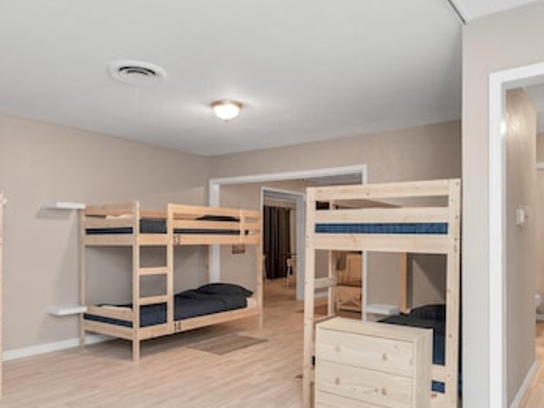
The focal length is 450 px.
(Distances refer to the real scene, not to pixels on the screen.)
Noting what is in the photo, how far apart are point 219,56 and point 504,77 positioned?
1732mm

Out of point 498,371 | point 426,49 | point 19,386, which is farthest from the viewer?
point 19,386

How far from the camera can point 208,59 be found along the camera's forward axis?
10.2 feet

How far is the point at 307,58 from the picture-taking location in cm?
311

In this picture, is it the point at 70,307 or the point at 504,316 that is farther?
the point at 70,307

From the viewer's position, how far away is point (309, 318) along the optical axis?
321 cm

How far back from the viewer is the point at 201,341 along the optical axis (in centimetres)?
499

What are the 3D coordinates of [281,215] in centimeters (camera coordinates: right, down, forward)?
(24, 32, 1128)

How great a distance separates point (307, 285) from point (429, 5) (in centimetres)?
192

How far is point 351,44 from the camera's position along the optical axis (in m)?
2.90

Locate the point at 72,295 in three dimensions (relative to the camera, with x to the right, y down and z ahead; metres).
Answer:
(-2.17, 1.00, 4.88)

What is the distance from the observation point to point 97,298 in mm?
5102

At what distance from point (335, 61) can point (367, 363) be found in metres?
2.00

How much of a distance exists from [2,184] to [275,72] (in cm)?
292

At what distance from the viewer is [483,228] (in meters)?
2.35

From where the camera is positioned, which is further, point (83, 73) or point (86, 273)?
point (86, 273)

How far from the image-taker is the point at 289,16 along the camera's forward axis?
252 cm

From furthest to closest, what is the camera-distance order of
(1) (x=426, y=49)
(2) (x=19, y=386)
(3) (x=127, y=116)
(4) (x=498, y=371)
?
(3) (x=127, y=116)
(2) (x=19, y=386)
(1) (x=426, y=49)
(4) (x=498, y=371)

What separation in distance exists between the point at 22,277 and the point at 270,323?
3.09 m

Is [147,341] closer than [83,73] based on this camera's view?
No

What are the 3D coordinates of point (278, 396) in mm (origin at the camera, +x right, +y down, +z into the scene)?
(48, 1457, 3306)

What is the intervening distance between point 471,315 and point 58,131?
14.3ft

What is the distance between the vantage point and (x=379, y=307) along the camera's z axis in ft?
14.1
